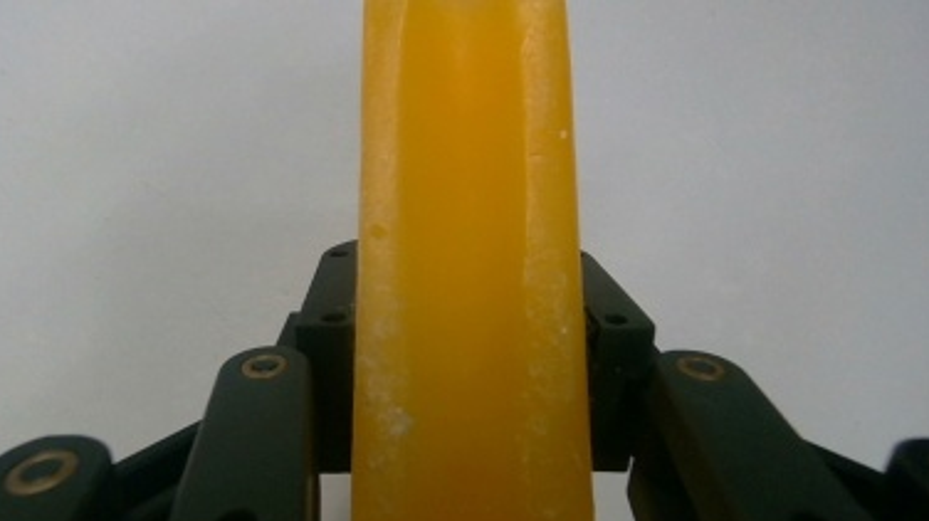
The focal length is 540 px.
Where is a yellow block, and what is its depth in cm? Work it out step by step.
Position in the image: (470, 455)
Edges: (359, 296), (579, 296)
Size in pixels = 579 - 359 = 220 px
True size: about 3.1 cm
Distance = focal length * true size / size in pixels = 540 * 3.1 / 220 = 7.6 cm
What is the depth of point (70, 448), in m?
0.061
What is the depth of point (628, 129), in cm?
18.8
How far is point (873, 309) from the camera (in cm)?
17.9
